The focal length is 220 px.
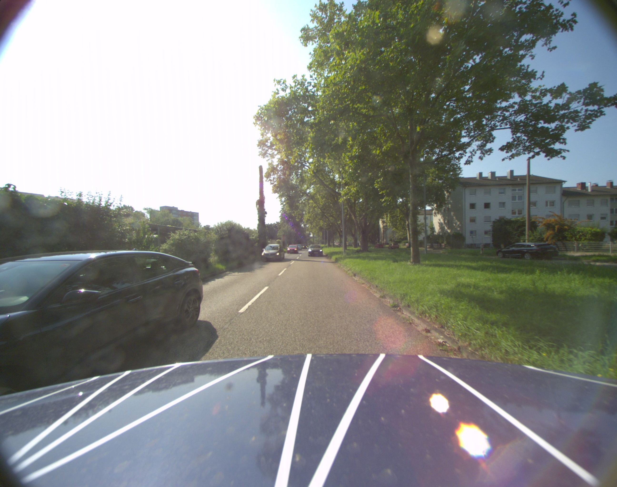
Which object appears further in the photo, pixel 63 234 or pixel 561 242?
pixel 561 242

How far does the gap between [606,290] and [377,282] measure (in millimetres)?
4706

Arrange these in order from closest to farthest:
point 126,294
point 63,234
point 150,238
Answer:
point 126,294 < point 63,234 < point 150,238

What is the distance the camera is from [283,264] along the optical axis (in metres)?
18.1

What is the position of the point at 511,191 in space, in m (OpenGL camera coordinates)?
(39.84, 10.73, -42.76)

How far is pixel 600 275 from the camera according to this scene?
6374 mm

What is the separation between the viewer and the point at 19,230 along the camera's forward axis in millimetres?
4499

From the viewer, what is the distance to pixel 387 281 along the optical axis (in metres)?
6.49

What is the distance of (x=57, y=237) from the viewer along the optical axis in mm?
5237

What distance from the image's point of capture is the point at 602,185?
45.9m

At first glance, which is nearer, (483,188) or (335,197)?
(335,197)

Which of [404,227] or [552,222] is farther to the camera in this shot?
[404,227]

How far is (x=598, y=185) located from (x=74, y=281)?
260ft

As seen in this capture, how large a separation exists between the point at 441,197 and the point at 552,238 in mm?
16905

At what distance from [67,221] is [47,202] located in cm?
131

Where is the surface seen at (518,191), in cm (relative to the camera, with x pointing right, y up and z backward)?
(4123, 1074, -4277)

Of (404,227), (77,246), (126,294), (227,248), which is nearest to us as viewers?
(126,294)

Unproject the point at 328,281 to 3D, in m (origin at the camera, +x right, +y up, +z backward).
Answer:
(0.76, -1.41, -8.56)

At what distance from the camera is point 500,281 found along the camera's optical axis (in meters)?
5.81

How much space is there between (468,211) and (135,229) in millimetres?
52521

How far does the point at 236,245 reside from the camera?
1733 centimetres

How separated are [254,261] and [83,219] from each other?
14.0m

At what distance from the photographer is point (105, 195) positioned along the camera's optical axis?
22.2 feet
